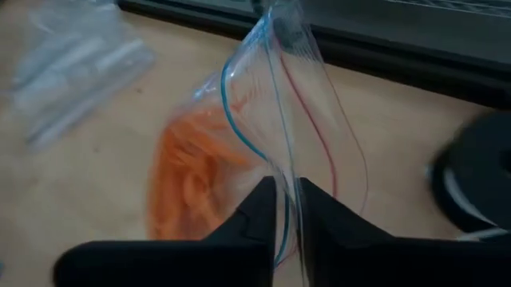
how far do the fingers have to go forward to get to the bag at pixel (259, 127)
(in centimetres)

8.7 centimetres

